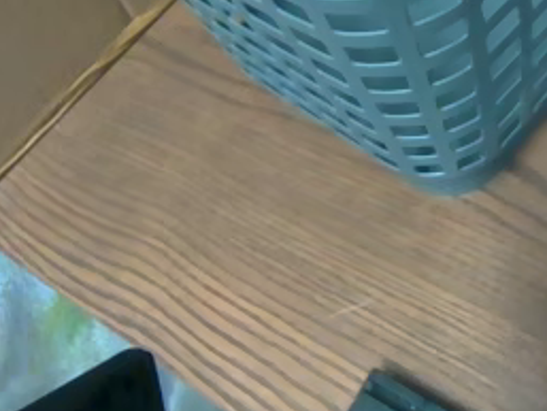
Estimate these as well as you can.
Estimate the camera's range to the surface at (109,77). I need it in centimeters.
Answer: 61.4 centimeters or so.
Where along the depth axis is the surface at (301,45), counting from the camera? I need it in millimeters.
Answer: About 322 millimeters from the camera.
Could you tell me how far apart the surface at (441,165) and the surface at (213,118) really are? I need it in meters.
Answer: Looks like 0.223 meters.
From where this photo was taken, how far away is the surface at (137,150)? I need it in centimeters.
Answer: 56.0 centimeters.
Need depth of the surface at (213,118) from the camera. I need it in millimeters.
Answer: The depth is 546 millimeters.
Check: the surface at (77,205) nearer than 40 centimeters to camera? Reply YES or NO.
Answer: NO.
